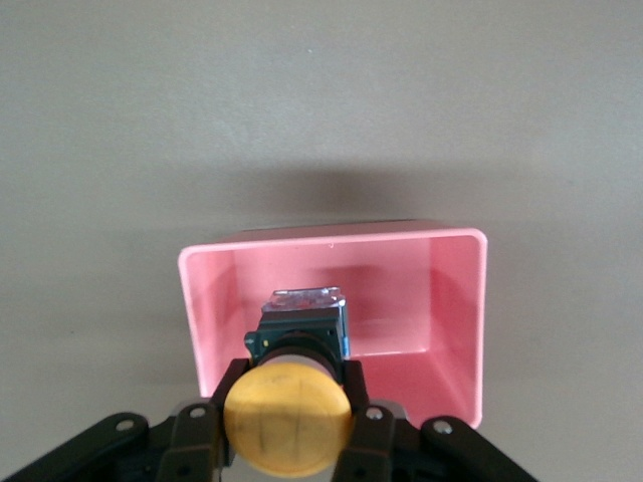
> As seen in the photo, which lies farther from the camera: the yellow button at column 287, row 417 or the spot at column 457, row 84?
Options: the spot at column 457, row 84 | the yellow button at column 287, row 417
the spot at column 457, row 84
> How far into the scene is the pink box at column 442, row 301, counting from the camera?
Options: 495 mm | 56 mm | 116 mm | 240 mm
240 mm
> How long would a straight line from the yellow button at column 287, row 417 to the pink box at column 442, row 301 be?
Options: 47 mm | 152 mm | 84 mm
152 mm
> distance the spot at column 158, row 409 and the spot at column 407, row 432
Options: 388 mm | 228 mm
228 mm
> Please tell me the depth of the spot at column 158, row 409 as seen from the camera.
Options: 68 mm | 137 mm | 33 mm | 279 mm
279 mm
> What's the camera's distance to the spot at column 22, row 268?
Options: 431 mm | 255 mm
255 mm
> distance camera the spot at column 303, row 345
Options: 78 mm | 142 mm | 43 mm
142 mm
